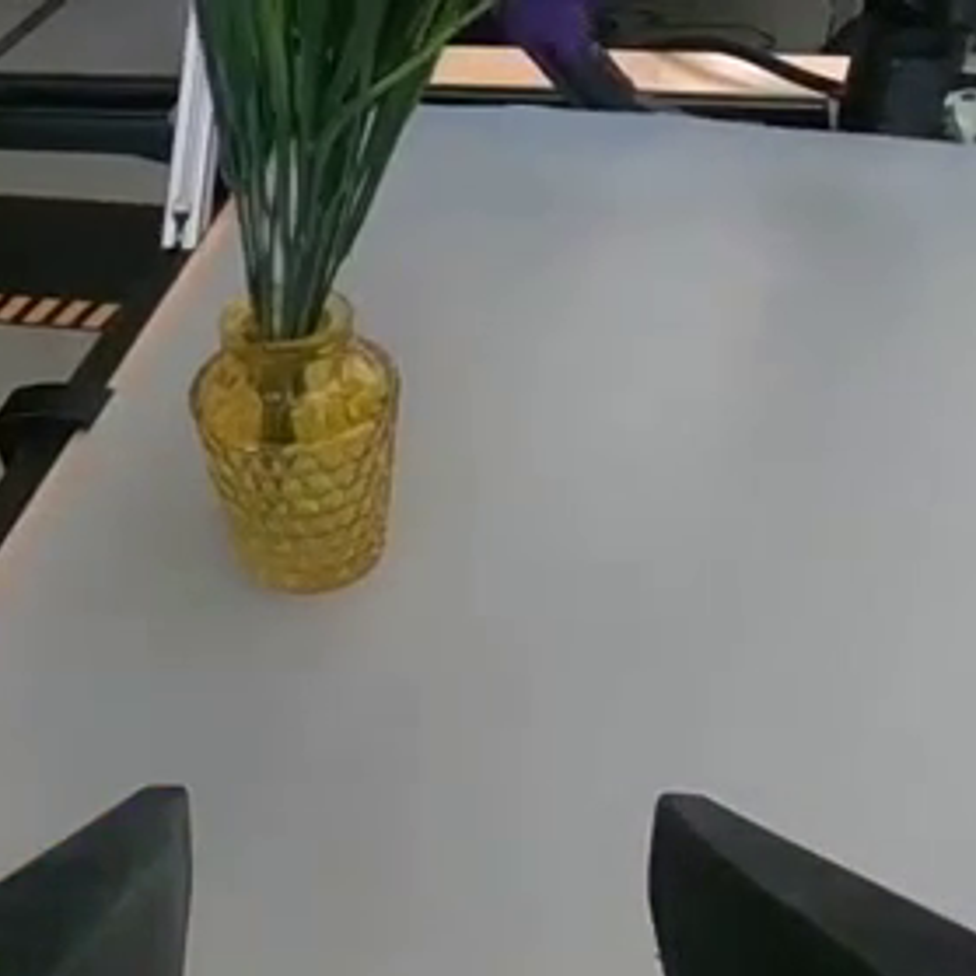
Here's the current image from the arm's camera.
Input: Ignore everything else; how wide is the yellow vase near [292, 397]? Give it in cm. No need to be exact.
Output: About 7 cm
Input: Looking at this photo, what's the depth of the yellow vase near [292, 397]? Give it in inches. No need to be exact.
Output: About 15 in
